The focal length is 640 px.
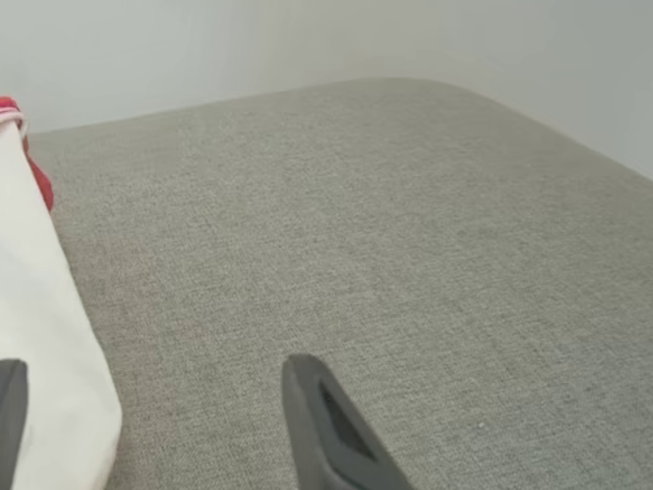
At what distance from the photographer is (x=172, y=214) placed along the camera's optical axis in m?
0.286

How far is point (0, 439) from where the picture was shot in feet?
0.277

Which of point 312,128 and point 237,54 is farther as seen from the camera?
point 237,54

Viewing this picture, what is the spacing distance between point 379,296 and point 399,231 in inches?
1.91

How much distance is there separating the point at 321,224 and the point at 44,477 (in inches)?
6.93

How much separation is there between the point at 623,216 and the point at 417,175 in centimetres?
8.9

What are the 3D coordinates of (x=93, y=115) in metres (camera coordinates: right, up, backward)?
(-0.205, 0.117, -0.560)

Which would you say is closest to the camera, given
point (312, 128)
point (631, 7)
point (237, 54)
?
point (312, 128)

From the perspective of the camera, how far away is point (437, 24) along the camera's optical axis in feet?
2.176

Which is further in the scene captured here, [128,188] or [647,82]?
[647,82]

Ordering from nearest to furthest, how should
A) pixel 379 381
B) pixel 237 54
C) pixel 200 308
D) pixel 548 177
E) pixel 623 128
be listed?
pixel 379 381
pixel 200 308
pixel 548 177
pixel 237 54
pixel 623 128

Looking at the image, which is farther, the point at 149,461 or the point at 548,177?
the point at 548,177

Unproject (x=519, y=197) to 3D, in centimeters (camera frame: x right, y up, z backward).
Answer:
(8.4, 1.9, -32.3)

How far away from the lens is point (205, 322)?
0.733 feet

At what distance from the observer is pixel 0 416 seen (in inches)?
3.39

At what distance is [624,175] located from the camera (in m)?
0.366

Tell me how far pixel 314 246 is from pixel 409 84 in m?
0.252

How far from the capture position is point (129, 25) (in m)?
0.545

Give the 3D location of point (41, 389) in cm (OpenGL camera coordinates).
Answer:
(-7.2, -3.5, -14.9)

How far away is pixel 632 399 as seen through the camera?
0.213m

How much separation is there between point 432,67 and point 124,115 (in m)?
0.296

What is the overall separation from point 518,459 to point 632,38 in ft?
2.217

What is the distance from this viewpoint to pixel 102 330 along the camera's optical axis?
214 millimetres
